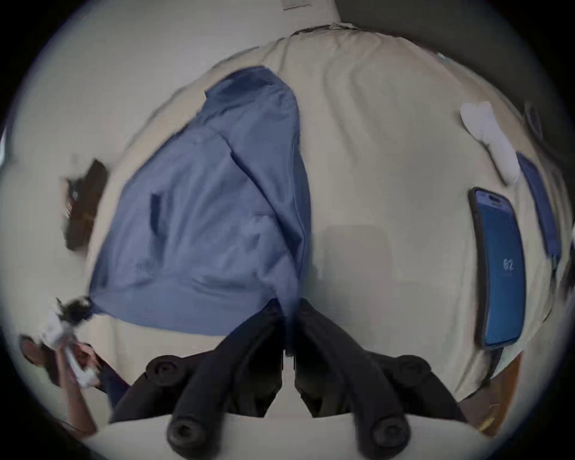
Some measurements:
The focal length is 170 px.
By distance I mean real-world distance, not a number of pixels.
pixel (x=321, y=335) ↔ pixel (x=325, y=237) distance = 3.4 in.
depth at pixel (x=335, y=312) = 5.0 in.
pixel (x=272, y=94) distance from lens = 8.7 in.
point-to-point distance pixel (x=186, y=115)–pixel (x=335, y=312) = 23.7 in.
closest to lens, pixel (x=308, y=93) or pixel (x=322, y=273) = Pixel (x=322, y=273).
